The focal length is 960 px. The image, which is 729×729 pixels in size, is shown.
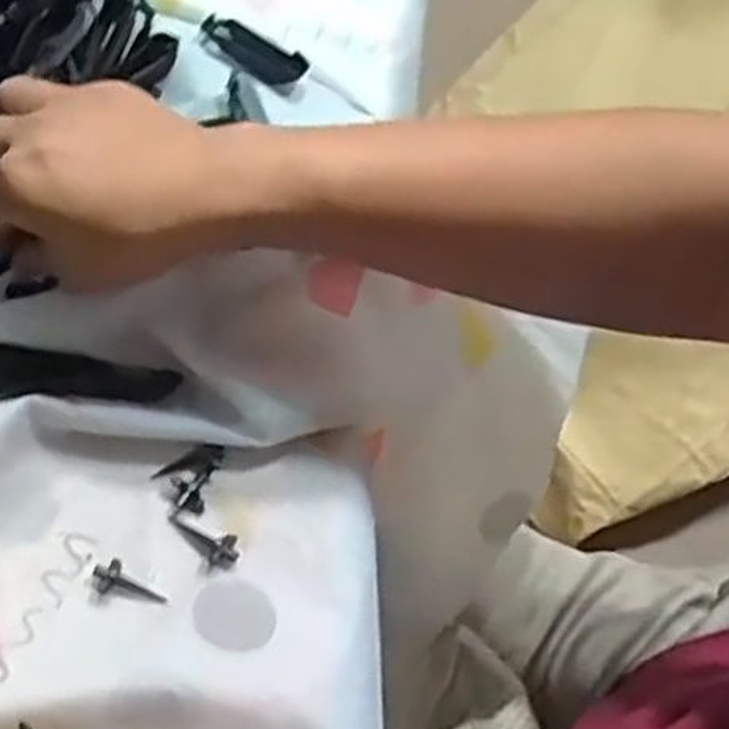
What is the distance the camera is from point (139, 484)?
1.288ft

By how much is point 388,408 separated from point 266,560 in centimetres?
9.0

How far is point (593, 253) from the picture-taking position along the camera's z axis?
0.362 m

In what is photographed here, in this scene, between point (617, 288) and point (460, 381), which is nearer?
point (617, 288)

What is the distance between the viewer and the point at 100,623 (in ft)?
1.170

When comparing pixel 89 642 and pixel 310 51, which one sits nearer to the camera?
pixel 89 642

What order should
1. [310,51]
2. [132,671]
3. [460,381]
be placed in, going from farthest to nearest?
[310,51] > [460,381] > [132,671]

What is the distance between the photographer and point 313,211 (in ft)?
1.133

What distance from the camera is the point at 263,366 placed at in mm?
414

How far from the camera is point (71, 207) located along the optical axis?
34.3cm

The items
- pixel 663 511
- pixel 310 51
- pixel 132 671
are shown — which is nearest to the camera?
pixel 132 671

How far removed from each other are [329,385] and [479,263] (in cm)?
9.1

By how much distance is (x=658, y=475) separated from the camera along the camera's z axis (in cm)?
98.2

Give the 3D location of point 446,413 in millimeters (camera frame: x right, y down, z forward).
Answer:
(34, 22, 434)

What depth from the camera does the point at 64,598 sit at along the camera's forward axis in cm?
36.3

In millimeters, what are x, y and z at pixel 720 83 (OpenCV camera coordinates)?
(308, -250, 953)

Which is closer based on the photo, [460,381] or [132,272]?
[132,272]

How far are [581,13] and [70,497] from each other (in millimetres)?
820

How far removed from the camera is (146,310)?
393 mm

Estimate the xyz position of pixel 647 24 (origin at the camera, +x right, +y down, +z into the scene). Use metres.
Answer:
(0.260, -0.322, 1.004)

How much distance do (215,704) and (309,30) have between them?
0.329 meters

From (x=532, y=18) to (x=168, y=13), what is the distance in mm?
641

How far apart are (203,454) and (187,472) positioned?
10 millimetres
